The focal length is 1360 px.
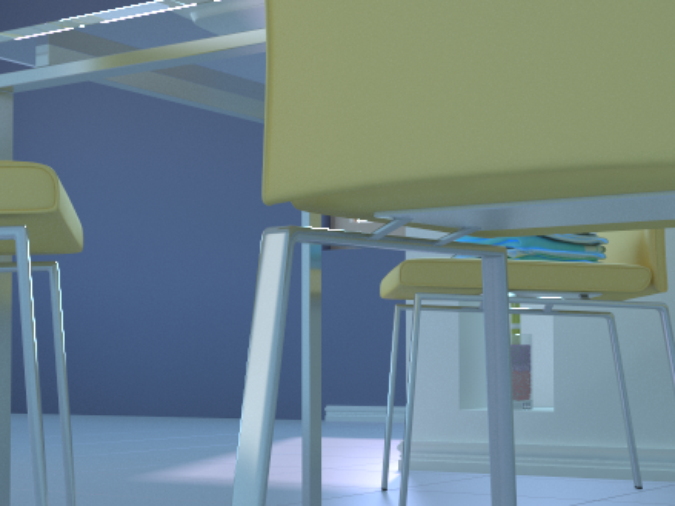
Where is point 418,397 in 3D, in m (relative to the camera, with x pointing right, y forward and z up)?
(0.17, 2.88, -0.31)

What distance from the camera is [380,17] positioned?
90cm

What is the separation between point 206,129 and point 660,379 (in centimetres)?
383

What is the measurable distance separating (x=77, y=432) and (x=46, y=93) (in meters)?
2.58

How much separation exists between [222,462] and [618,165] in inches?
95.8

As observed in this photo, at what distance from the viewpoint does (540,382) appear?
3.12 metres

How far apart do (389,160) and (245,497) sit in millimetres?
245

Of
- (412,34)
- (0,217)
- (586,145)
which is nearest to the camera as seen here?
(586,145)

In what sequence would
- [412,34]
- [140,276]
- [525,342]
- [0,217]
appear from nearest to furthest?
[412,34] < [0,217] < [525,342] < [140,276]

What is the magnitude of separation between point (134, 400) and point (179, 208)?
0.91 metres

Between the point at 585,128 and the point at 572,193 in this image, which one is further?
the point at 572,193

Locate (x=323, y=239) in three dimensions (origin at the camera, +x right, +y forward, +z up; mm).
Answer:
(-10, 983, 10)

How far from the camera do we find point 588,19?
822mm

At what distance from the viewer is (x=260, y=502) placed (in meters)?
0.91

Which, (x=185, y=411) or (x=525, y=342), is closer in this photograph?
(x=525, y=342)

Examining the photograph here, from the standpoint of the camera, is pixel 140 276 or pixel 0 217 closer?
pixel 0 217

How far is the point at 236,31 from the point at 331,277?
4.23 meters

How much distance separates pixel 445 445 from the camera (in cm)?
283

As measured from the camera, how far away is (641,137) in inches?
31.4

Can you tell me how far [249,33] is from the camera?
4.52 feet

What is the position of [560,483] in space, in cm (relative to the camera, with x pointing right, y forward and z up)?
(42, 252, -43)

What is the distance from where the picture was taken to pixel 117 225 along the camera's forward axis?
21.0 ft

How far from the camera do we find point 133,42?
1533mm
